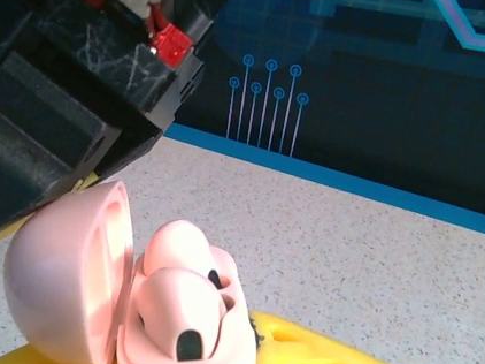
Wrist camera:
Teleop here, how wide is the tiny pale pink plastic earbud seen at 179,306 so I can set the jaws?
approximately 1.2 centimeters
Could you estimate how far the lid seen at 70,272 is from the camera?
approximately 5.8 centimeters
